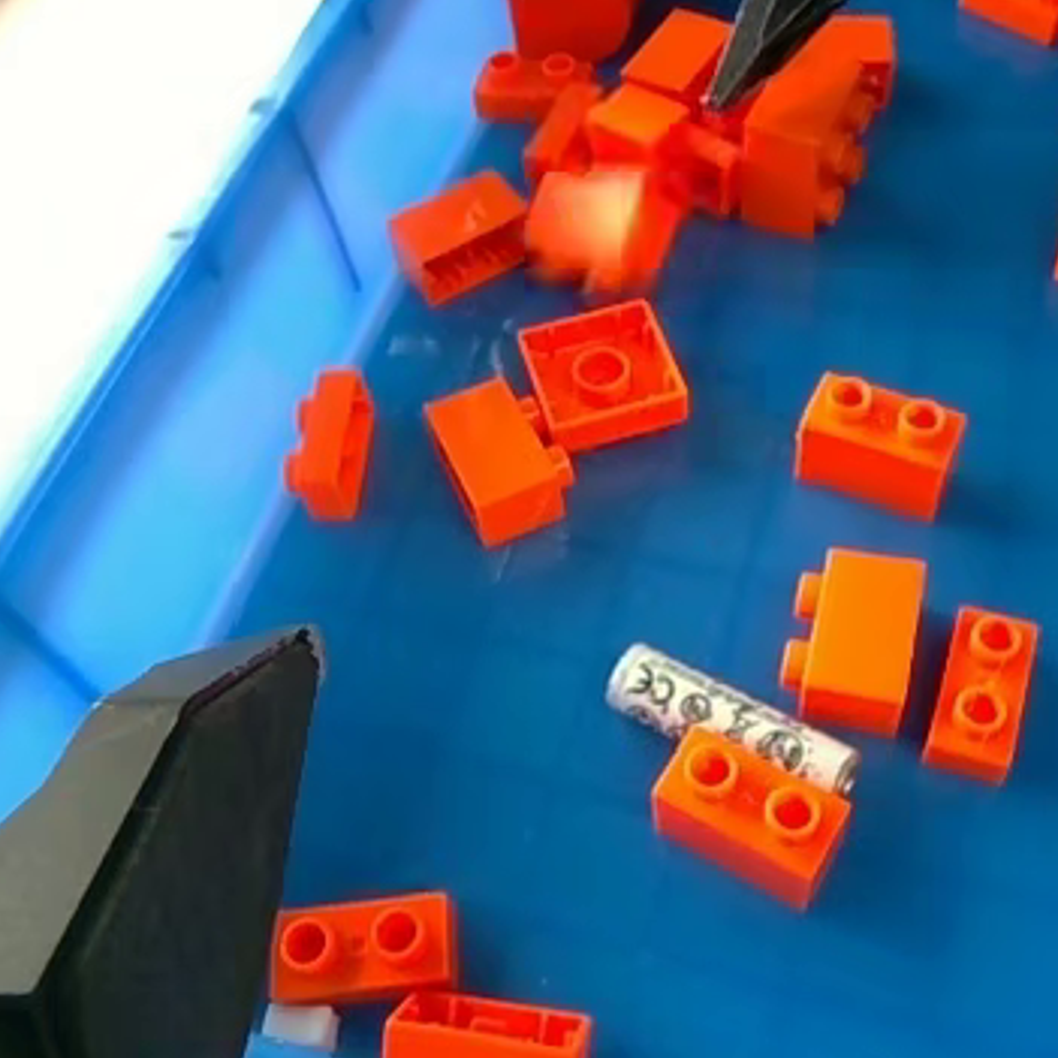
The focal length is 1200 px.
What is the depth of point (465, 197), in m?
0.28
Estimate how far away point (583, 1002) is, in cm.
19.7
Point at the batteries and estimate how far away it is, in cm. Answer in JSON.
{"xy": [733, 727], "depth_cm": 20.7}
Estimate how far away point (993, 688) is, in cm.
21.0
